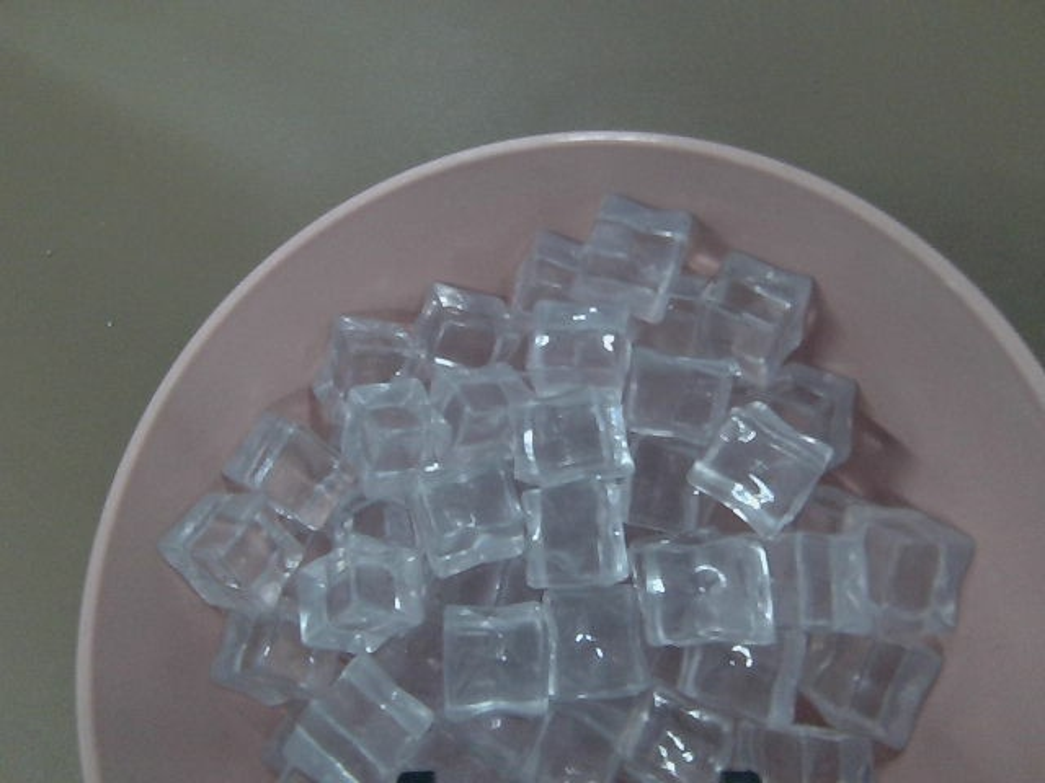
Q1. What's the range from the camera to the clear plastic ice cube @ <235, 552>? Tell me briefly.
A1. Estimated at 0.183 metres.

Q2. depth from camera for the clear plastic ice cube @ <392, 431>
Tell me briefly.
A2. Depth: 0.189 metres.

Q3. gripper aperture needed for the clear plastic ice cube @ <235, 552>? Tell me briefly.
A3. Best guess: 0.030 metres.

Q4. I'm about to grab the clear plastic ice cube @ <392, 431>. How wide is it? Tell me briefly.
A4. Roughly 0.025 metres.

